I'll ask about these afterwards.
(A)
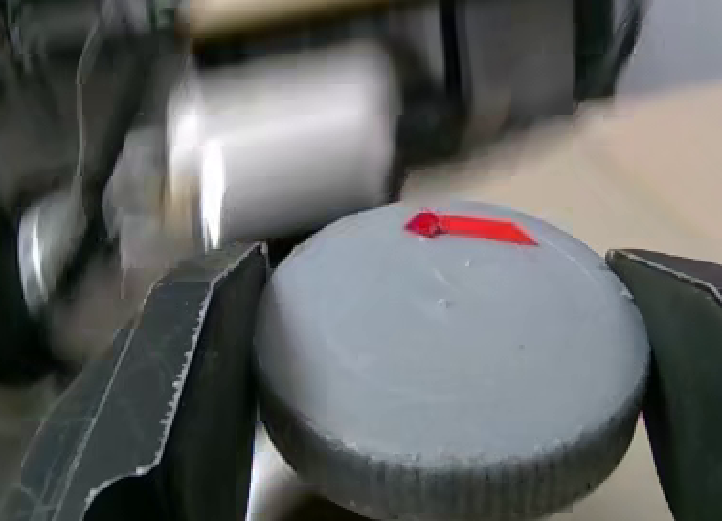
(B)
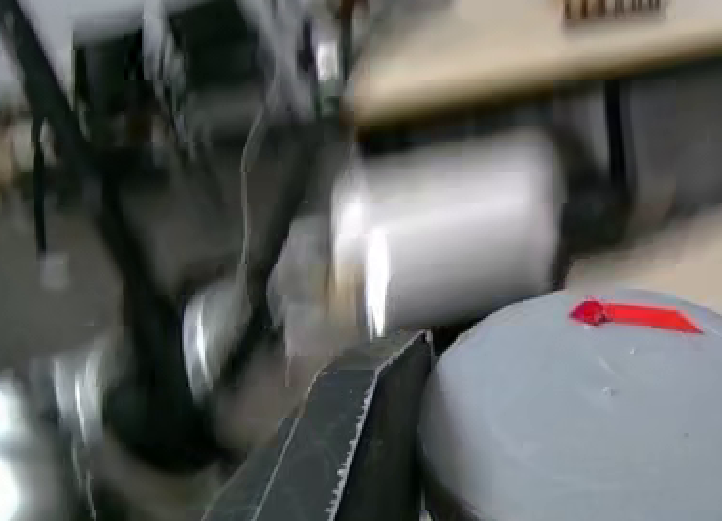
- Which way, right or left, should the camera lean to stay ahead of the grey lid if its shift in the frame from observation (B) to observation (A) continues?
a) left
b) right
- a
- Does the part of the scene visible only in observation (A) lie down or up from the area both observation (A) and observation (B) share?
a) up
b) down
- b
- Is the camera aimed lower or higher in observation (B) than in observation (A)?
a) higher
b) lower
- a
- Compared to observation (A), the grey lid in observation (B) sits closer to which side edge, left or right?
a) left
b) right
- b
